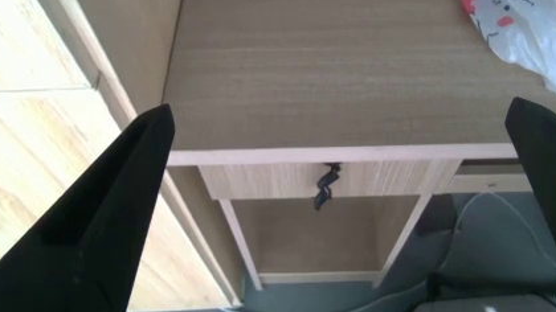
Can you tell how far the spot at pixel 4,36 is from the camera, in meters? About 0.266m
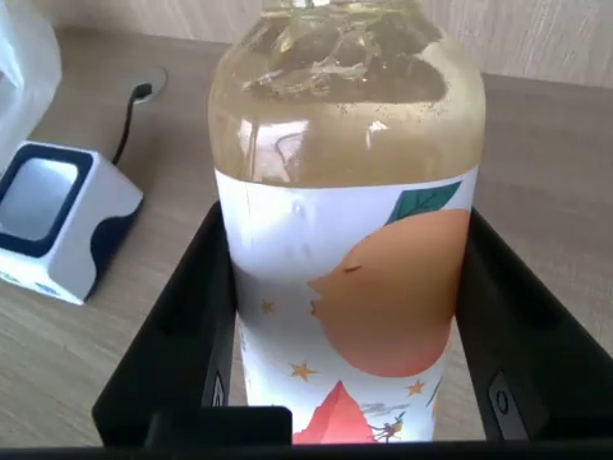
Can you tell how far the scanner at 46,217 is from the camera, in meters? About 0.317m
